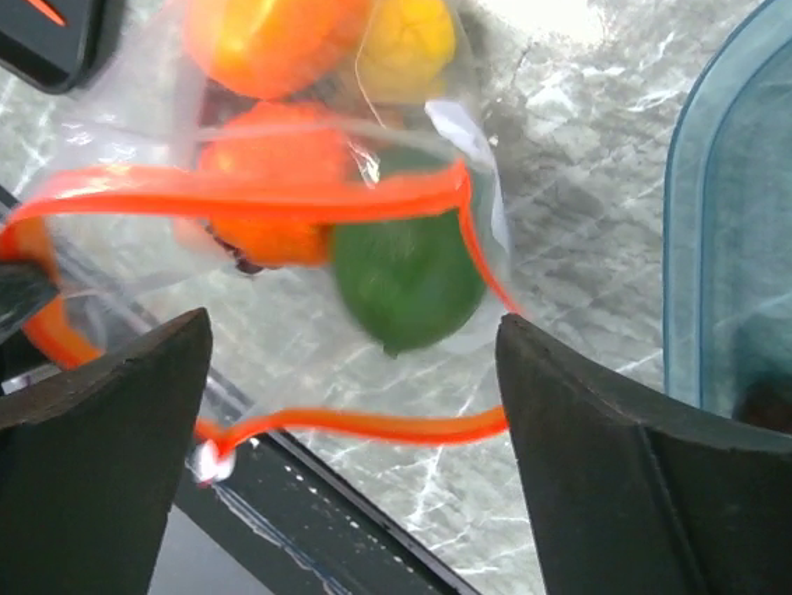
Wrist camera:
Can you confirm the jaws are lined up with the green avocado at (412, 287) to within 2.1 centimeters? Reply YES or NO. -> NO
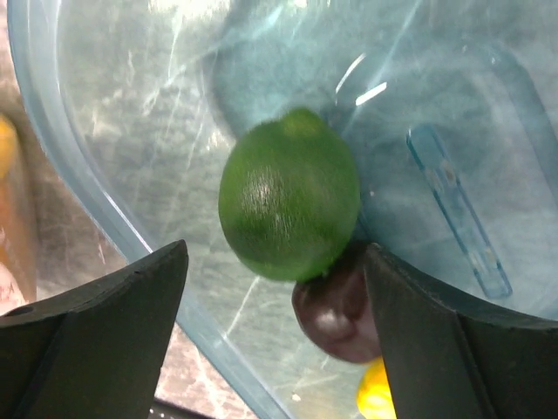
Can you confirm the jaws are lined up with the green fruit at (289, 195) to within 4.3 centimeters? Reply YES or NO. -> YES
